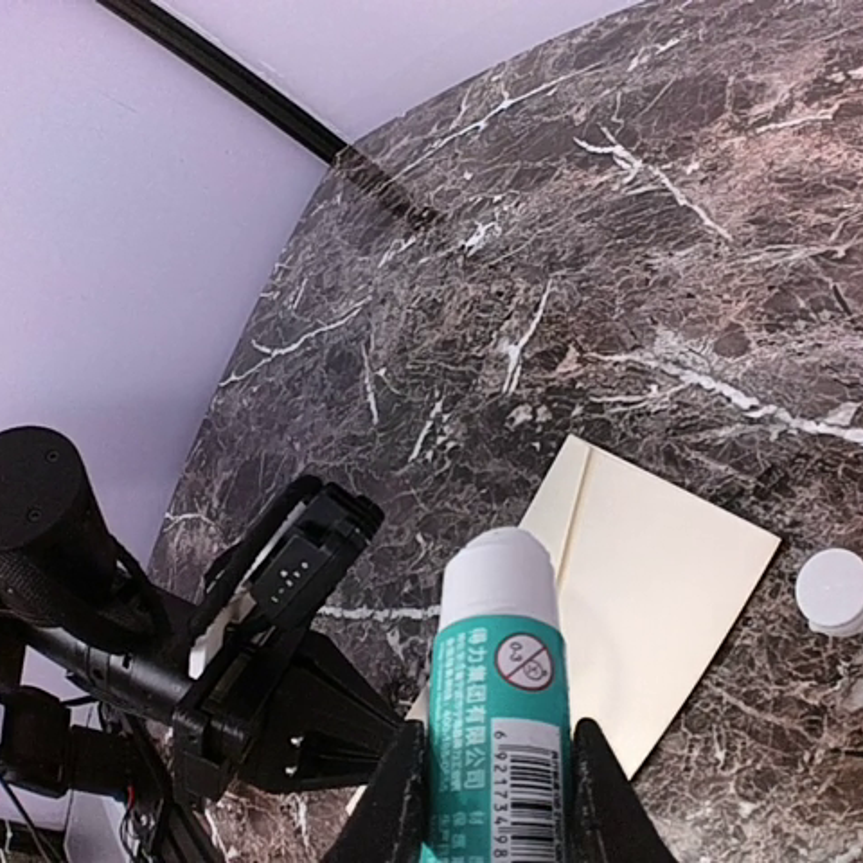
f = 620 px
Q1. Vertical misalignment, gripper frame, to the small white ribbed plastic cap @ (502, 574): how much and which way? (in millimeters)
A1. Target offset 22mm up.

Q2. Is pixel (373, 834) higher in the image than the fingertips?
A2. No.

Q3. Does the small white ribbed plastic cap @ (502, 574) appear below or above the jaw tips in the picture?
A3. In the picture, the small white ribbed plastic cap @ (502, 574) is above the jaw tips.

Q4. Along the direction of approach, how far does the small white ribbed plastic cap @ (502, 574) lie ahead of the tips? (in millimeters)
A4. Something like 20mm.

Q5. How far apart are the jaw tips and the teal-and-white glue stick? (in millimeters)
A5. Roughly 16mm.

